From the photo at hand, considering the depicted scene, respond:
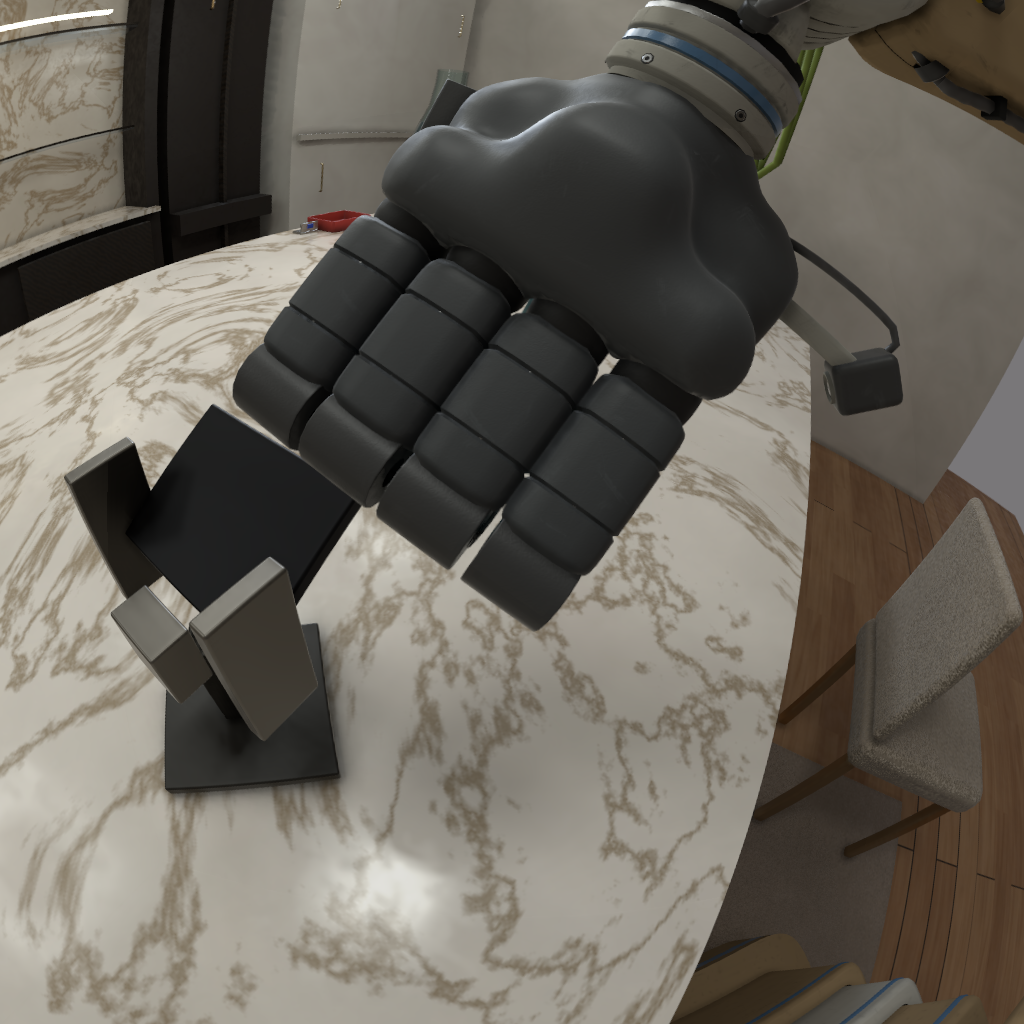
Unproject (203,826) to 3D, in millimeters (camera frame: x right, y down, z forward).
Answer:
(-225, 229, 279)

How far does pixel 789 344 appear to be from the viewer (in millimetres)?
1334

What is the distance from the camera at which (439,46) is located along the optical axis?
7.320 ft

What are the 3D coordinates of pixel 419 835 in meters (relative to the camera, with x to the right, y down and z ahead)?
(-0.066, 0.232, 0.315)

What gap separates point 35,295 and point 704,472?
2.316 m

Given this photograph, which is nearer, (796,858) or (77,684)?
(77,684)

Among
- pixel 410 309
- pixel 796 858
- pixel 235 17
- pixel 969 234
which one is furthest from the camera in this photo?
pixel 969 234

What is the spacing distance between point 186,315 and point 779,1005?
5.575ft

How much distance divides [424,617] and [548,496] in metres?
0.360

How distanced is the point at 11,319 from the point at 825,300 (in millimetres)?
4012

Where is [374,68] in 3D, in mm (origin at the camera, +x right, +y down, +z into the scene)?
(-749, -2417, 2003)

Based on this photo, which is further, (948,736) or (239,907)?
(948,736)

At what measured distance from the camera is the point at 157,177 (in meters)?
1.509

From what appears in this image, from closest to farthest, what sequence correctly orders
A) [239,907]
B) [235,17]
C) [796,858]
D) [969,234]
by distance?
[239,907], [796,858], [235,17], [969,234]

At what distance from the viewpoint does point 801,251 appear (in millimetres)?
132

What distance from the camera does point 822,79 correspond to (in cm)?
171.7

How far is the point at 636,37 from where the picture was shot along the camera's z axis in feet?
0.332

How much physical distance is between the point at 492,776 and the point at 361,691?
126mm

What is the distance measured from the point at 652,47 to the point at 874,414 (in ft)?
11.131

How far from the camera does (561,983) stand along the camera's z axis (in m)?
0.244

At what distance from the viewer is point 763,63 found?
9.0 centimetres

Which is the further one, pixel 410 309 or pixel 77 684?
pixel 77 684

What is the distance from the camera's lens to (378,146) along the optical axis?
7.873 feet
